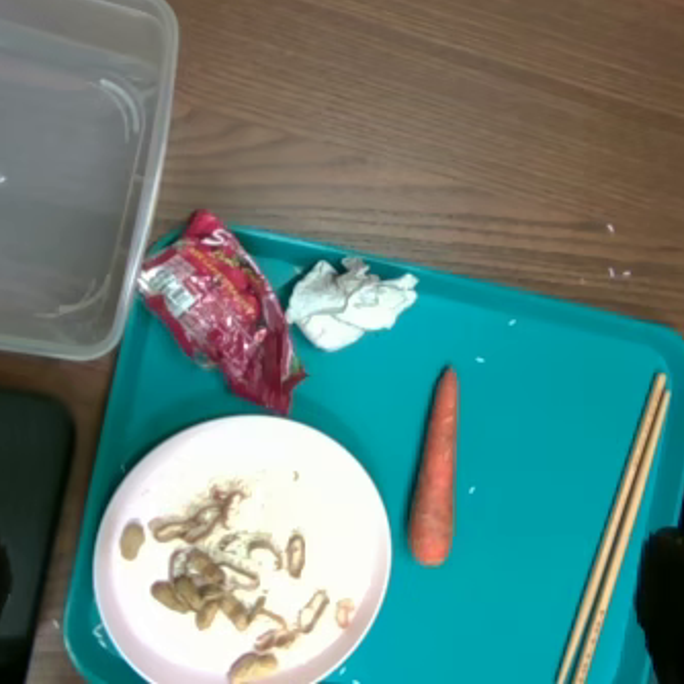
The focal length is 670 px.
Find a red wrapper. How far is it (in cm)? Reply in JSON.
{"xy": [205, 287], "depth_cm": 40.6}
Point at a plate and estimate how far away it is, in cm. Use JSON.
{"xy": [261, 455], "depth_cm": 42.8}
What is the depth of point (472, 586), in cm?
46.8
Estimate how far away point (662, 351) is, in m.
0.494
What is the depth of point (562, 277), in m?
0.484
